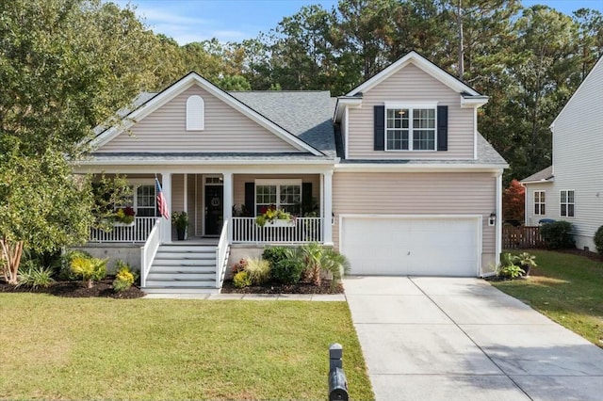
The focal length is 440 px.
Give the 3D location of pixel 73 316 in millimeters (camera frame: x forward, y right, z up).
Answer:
(9148, -4742, -2425)

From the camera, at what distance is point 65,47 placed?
10.9m

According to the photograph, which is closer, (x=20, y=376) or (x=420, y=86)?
(x=20, y=376)

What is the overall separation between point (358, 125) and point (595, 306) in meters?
8.22

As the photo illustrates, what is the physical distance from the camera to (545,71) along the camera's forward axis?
3403 cm

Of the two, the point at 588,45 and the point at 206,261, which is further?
the point at 588,45

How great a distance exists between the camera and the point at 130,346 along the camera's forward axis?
719cm

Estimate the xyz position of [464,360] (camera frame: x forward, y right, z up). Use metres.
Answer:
(6.79, 2.51, -2.47)

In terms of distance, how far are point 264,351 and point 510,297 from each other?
725 centimetres

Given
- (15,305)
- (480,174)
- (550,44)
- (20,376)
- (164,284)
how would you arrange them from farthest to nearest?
(550,44) > (480,174) > (164,284) > (15,305) > (20,376)

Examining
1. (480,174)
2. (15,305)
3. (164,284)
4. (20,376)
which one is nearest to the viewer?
(20,376)

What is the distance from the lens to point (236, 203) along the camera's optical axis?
15.9 meters

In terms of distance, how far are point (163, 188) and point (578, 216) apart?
18295mm

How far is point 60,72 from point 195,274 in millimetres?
6220

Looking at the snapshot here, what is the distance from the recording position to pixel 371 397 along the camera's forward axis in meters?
5.45

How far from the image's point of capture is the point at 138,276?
12.9 meters

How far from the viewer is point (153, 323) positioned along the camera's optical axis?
28.4 feet

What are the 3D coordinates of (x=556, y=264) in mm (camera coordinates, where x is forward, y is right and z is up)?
(16594, 9634, -2404)

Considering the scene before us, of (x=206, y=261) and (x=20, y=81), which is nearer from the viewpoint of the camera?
(x=20, y=81)

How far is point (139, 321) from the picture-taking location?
8.80 m

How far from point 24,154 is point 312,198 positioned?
8675 mm

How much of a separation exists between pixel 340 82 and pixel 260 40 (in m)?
10.0

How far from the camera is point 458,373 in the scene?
20.5ft
